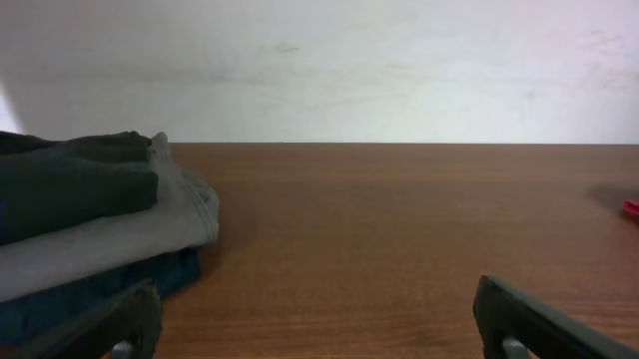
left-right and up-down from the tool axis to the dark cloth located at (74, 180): left: 8.1 inches and down: 1.9 inches
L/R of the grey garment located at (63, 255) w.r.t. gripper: left
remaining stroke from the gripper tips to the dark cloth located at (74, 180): 6.7 inches
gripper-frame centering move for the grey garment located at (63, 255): left: 7.9 inches and down: 3.6 inches
